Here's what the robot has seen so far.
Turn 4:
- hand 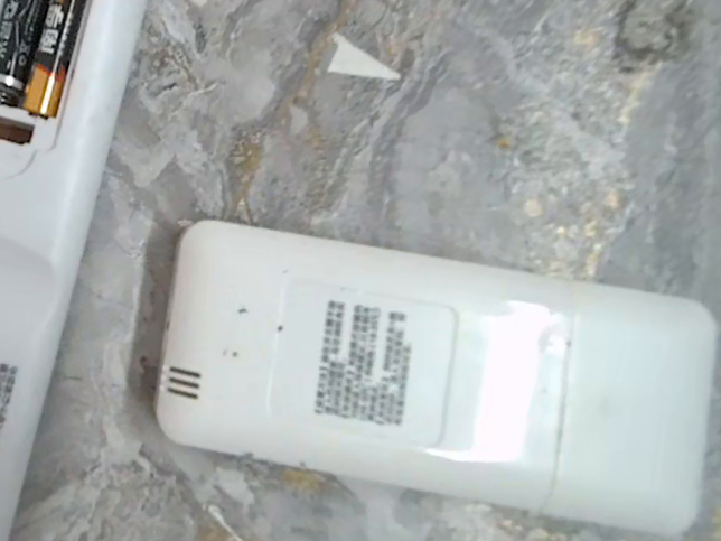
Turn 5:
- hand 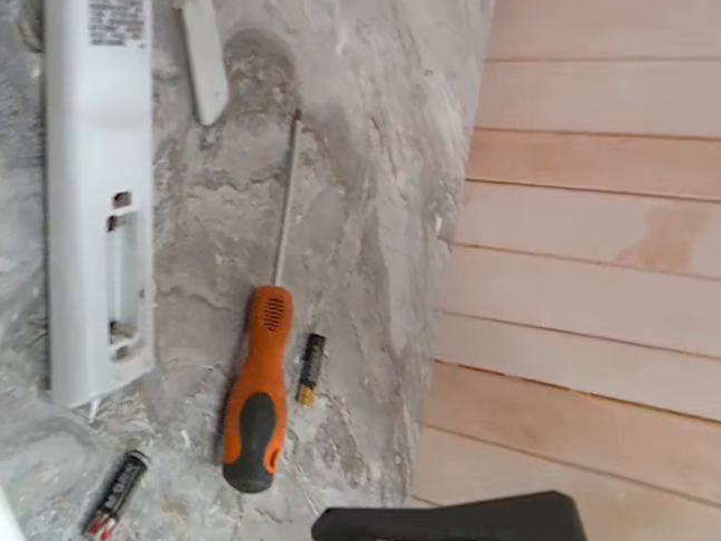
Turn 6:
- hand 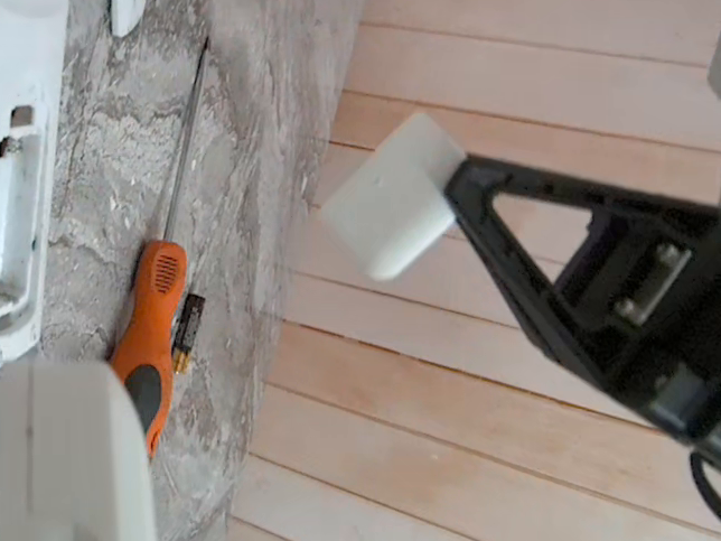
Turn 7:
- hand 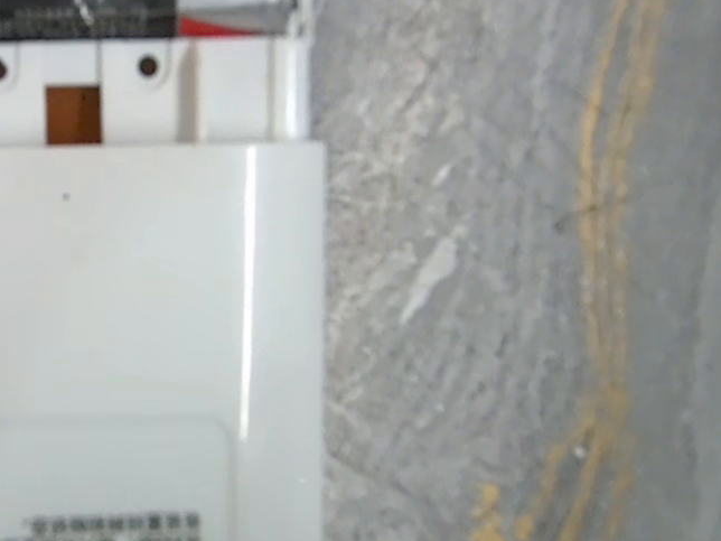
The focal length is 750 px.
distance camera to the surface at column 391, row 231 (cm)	10
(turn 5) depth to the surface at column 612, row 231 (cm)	87
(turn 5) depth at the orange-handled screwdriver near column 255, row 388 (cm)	41
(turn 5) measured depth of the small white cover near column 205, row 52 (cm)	33
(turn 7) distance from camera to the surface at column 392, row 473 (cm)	11
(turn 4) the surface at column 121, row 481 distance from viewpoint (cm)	20
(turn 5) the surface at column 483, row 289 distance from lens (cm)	90
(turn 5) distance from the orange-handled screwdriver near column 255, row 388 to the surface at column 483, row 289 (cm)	52
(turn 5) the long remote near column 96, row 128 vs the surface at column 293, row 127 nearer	long remote near column 96, row 128
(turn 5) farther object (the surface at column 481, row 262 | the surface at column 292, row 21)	surface at column 481, row 262
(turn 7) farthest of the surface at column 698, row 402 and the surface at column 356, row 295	surface at column 698, row 402
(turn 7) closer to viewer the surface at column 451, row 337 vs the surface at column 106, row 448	surface at column 106, row 448
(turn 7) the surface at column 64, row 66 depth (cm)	7
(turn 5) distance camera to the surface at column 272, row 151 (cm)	43
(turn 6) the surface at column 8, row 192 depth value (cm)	18
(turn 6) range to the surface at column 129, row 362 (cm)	33
